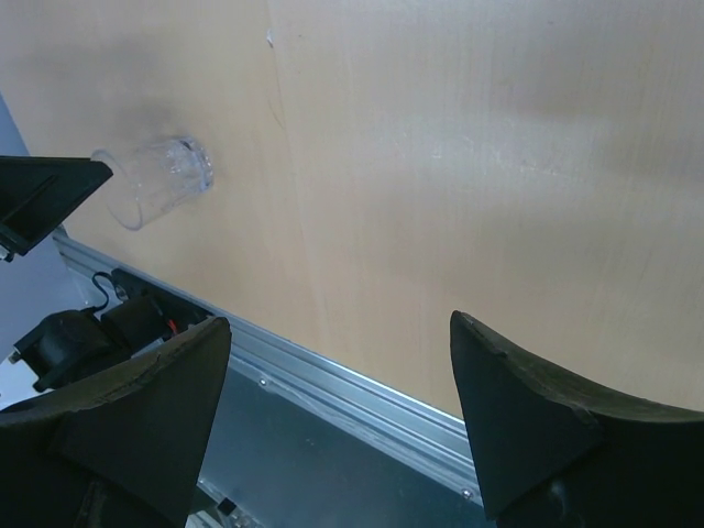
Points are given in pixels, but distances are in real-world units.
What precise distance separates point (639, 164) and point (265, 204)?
24.6 centimetres

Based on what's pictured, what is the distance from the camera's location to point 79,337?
46.0cm

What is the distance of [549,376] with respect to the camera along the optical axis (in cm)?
8.9

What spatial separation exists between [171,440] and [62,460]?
3.9cm

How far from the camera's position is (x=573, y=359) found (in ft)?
0.78

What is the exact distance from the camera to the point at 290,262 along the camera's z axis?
1.161 ft

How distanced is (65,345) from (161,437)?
443mm

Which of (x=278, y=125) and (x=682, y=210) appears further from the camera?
(x=278, y=125)

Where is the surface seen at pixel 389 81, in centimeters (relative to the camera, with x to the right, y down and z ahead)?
(1.9, -9.7, 22.6)

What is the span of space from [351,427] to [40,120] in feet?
1.67

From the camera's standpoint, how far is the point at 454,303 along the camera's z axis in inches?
10.69

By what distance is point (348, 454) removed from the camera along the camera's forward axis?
0.45 meters

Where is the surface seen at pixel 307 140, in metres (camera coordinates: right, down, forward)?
(-0.030, -0.082, 0.280)

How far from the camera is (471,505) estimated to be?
35.7cm

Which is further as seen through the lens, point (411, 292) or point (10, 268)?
point (10, 268)

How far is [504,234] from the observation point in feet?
0.75

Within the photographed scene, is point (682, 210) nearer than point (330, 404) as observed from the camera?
Yes
